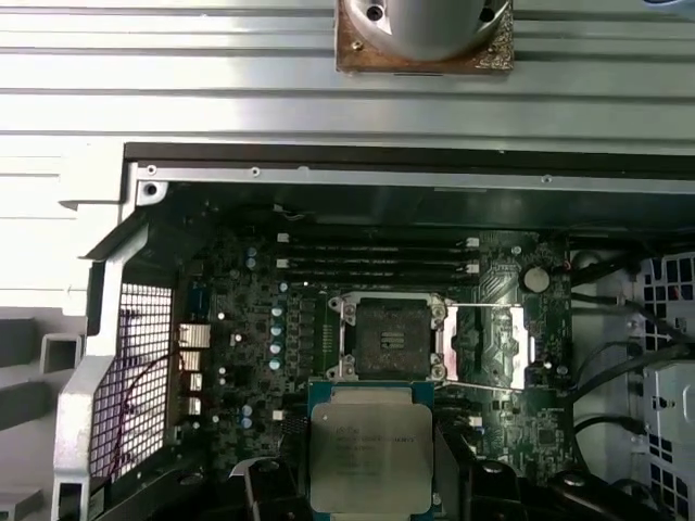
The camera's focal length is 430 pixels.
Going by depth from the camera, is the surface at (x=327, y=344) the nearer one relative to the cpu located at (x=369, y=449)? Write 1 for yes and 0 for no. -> 0
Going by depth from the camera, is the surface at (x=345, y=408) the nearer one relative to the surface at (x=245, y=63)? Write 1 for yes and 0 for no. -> 1
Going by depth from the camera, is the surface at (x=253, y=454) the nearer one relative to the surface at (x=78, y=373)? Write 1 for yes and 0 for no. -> 0
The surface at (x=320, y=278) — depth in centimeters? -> Roughly 34.6cm from the viewpoint.
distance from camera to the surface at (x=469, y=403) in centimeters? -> 33.5cm.
